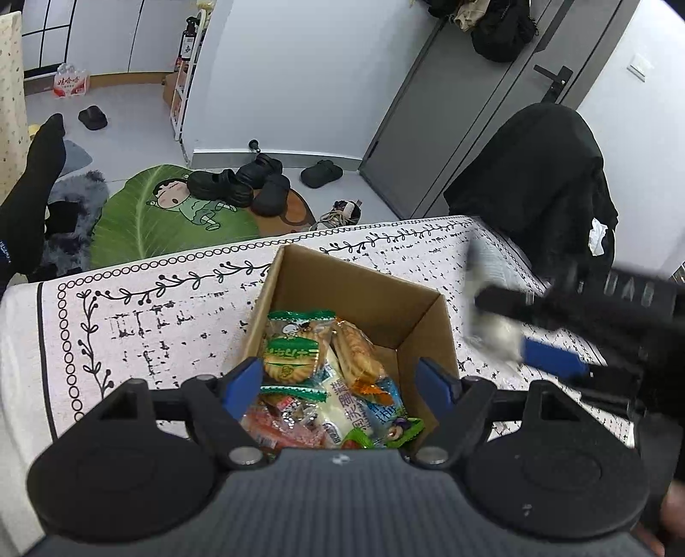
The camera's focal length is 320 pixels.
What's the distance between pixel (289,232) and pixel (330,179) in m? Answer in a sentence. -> Between pixel (289,232) and pixel (330,179), the distance is 0.495 meters.
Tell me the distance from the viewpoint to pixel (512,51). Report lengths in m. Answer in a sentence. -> Along the camera's viewing axis, pixel (512,51) is 0.841 meters out.
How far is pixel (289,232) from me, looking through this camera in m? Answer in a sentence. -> From the viewpoint of this photo, pixel (289,232) is 1.122 meters away.
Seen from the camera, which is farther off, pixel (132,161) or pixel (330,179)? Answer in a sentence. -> From the camera's viewpoint, the farther of pixel (132,161) and pixel (330,179) is pixel (330,179).
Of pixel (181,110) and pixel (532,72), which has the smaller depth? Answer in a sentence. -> Of pixel (532,72) and pixel (181,110), the one nearer the lens is pixel (532,72).
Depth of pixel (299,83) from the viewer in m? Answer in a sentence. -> The depth of pixel (299,83) is 1.100 meters.
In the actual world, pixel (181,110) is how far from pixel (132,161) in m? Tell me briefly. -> Straight-line distance, pixel (181,110) to pixel (132,161): 0.326 meters.
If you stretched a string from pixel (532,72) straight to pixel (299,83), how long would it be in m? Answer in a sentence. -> Going straight from pixel (532,72) to pixel (299,83) covers 0.942 meters.
